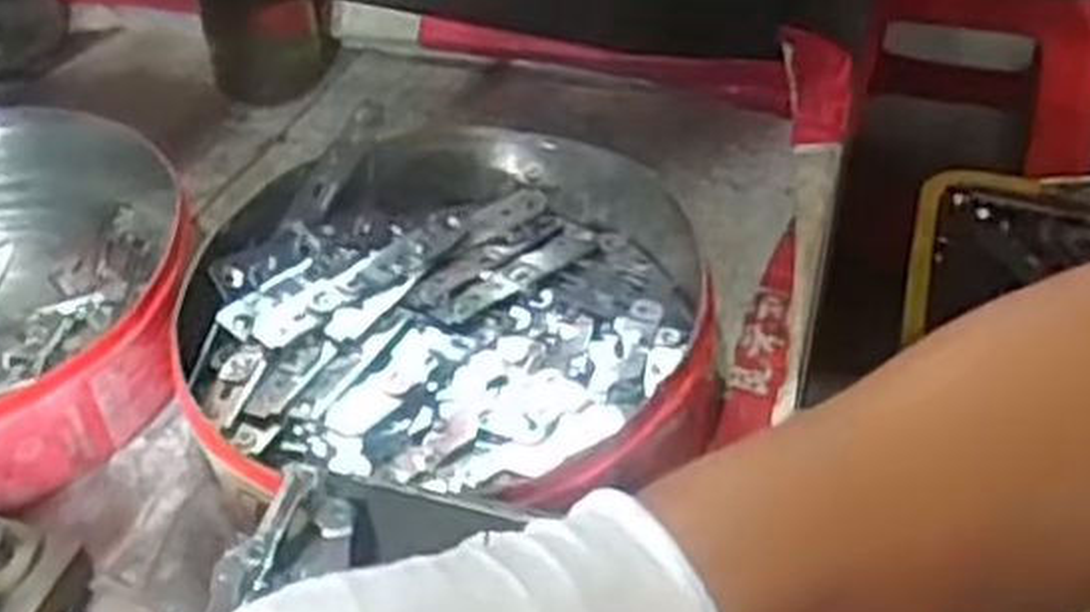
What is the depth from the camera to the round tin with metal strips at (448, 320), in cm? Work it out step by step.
Opposite edges: (174, 320), (715, 316)
Real span across the line of sight: about 25.4 cm
Span in pixels = sqrt((715 - 174)^2 + (320 - 316)^2) = 541 px
Focal length: about 1220 px
Depth = focal length * real span / span in pixels = 1220 * 25.4 / 541 = 57.3 cm
